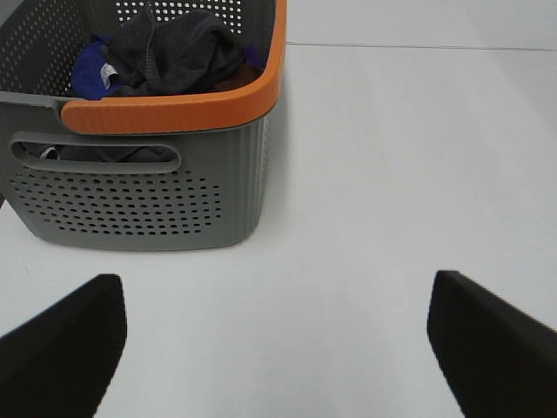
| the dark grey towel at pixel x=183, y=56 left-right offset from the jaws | left 9.6 cm |
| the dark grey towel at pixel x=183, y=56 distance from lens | 46.7 cm |
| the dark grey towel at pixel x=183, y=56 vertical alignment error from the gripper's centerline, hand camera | up 4.2 cm |
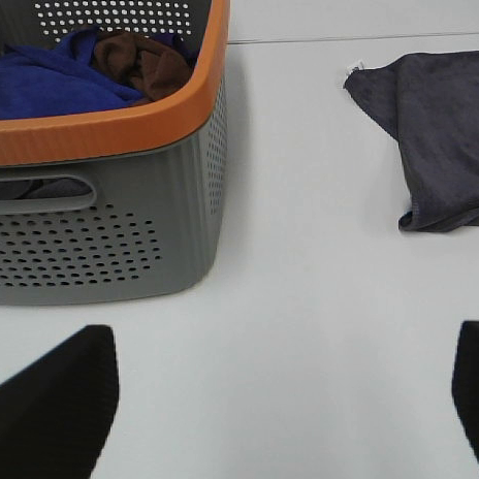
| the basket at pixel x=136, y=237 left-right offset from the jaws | left 10.0 cm |
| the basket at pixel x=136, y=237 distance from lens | 35.4 cm |
